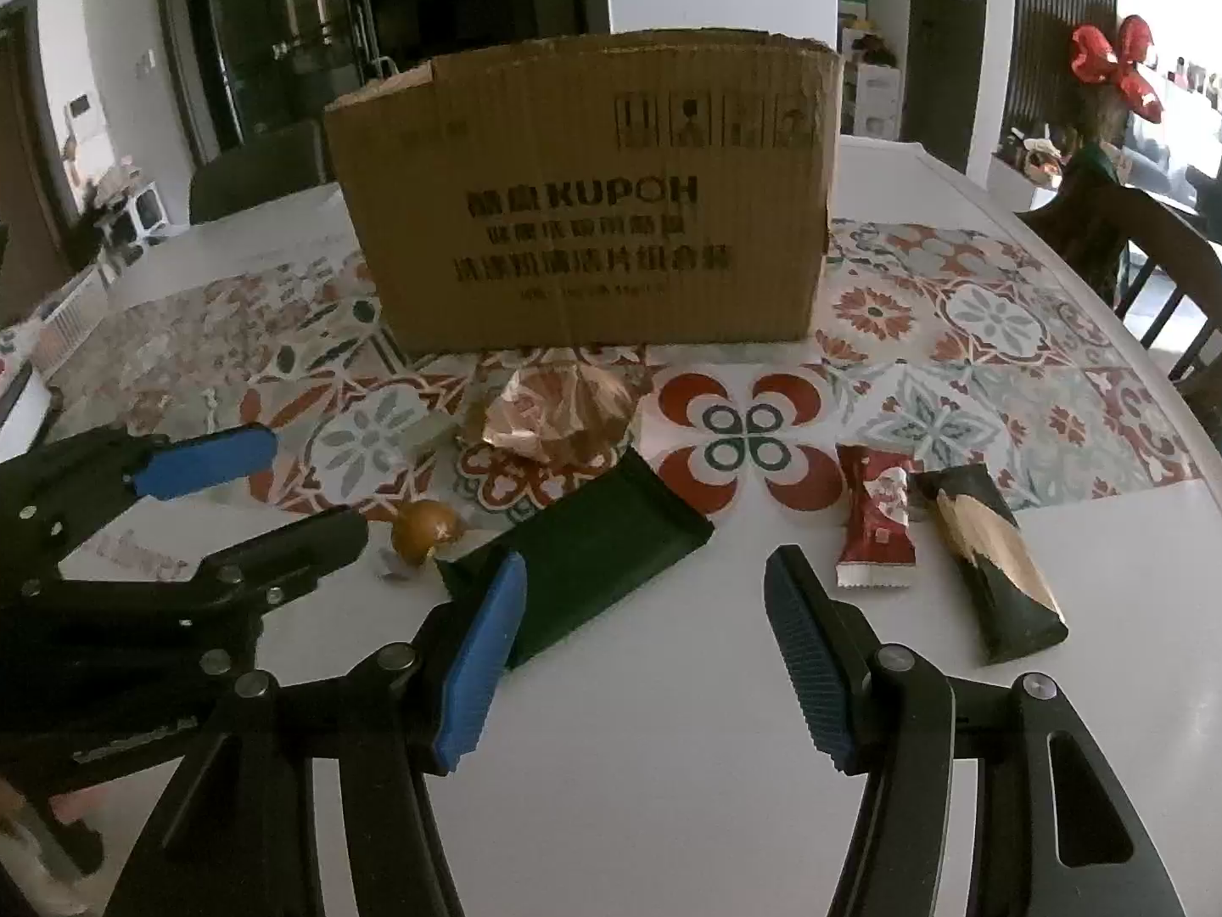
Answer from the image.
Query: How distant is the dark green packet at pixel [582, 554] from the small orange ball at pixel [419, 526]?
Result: 2.5 inches or so.
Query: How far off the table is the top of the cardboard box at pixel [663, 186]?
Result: It reaches 5.9 inches.
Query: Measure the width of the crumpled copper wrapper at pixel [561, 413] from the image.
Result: Just about 1.6 inches.
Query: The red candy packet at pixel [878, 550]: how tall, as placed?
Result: I'd say 0.8 inches.
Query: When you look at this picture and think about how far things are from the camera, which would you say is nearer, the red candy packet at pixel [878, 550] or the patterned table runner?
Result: The red candy packet is the nearer one.
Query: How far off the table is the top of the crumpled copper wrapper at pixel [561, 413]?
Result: It reaches 1.5 inches.
